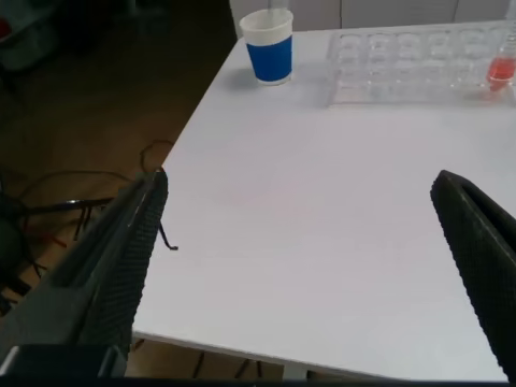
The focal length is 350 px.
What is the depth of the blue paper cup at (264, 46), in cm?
50.9
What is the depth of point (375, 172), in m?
0.390
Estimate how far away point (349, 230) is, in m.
0.345
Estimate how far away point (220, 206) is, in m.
0.393
